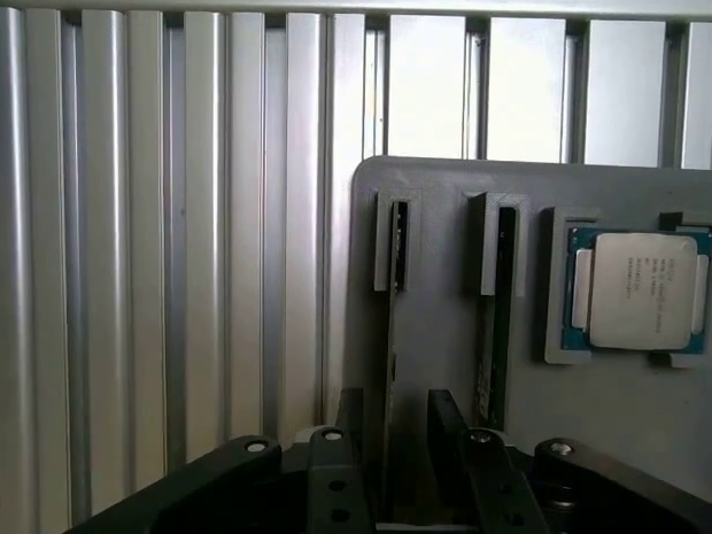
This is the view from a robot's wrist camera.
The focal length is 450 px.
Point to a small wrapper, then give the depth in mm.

no small wrapper visible

between the ram seen at 391,338 and the spot at pixel 320,182 which is further from camera

the spot at pixel 320,182

Which has the lower depth value, the spot at pixel 317,287 or the spot at pixel 598,461?

the spot at pixel 598,461

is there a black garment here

no

